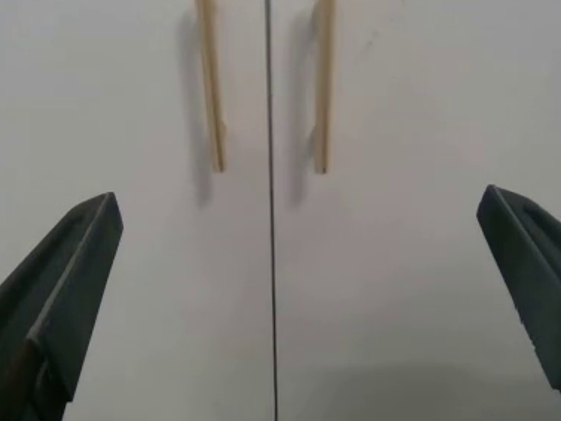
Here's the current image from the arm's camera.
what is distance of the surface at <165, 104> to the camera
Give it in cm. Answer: Around 37.7 centimetres.
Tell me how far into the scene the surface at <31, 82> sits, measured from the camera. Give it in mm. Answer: Around 368 millimetres.
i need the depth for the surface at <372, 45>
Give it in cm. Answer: Around 35.0 centimetres.
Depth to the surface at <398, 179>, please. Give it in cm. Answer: Around 41.0 centimetres.
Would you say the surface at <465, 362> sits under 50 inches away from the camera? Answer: Yes.
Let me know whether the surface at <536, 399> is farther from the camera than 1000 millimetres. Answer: No.
